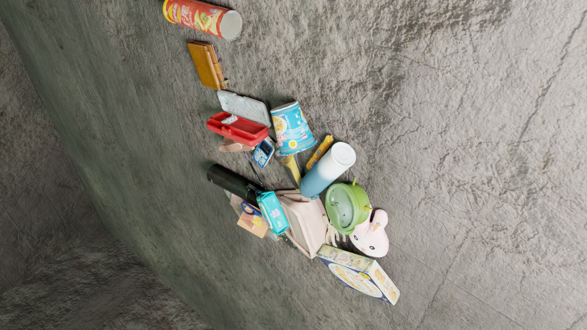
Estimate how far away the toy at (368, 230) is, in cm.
106.8
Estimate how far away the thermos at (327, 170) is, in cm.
104.8
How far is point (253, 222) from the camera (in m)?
1.327
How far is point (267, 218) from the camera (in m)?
1.293
